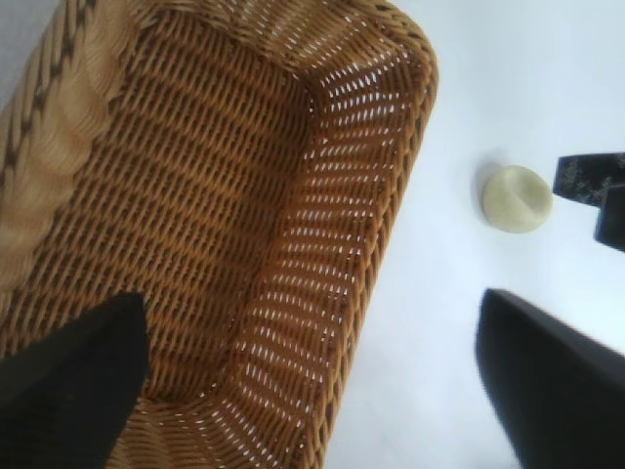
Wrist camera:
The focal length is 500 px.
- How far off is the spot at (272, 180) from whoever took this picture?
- That's 32.1 cm.
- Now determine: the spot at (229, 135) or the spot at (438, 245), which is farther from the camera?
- The spot at (438, 245) lies farther out.
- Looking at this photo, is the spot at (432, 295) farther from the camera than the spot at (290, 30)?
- yes
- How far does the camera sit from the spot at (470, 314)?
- Roughly 45.1 cm.
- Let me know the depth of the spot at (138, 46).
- Looks like 27.6 cm.
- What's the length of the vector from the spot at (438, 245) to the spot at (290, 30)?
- Roughly 22.1 cm.
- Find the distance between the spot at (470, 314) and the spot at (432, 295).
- ~5.1 cm
